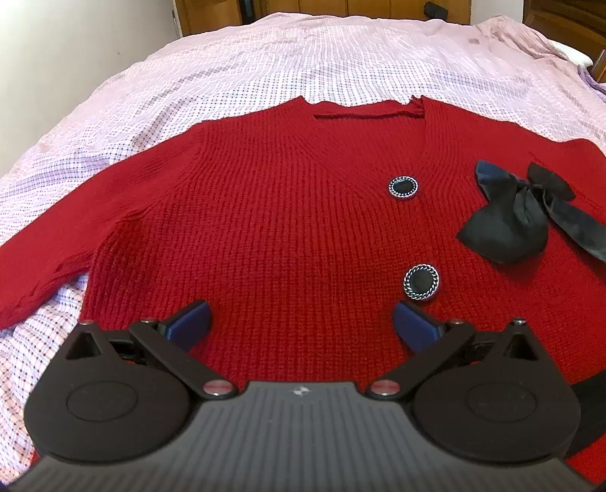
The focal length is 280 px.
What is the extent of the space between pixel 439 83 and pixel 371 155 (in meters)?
0.235

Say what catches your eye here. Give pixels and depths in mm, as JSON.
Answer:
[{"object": "red cardigan", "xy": [273, 227], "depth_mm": 181}, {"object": "checked bed sheet", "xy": [265, 64], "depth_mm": 447}, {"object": "black bow", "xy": [523, 216], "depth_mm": 160}, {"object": "neckline", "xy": [364, 112], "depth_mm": 285}]

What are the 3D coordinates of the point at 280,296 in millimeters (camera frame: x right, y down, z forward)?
(-12, 30, 151)

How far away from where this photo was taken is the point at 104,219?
0.193 m

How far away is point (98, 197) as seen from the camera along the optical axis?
216 millimetres

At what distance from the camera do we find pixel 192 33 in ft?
7.517

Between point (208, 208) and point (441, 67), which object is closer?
point (208, 208)

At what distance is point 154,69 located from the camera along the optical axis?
1.916 feet

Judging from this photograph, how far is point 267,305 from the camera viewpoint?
148 mm

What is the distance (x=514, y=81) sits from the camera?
1.218 feet

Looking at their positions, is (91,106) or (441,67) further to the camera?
(91,106)

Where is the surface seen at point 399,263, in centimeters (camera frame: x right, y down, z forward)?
(5.4, 1.3, 15.5)

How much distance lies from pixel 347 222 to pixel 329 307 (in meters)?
0.060

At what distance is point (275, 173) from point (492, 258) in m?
0.170

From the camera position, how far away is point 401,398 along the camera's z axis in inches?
2.26

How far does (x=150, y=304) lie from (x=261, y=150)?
0.162 metres

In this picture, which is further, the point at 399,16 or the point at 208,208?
the point at 399,16

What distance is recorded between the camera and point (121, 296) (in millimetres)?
150
